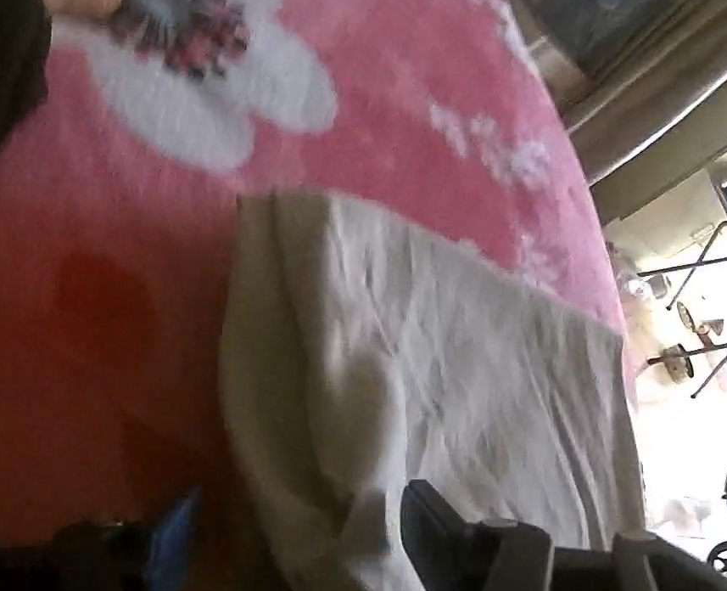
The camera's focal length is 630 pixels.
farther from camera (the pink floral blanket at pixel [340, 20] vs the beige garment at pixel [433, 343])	The pink floral blanket.
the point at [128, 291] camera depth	9.1 inches.
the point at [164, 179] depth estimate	10.7 inches.
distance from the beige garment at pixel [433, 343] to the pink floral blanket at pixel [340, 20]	12.0 inches.
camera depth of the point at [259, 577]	7.1 inches.
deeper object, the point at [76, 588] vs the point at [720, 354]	The point at [720, 354].
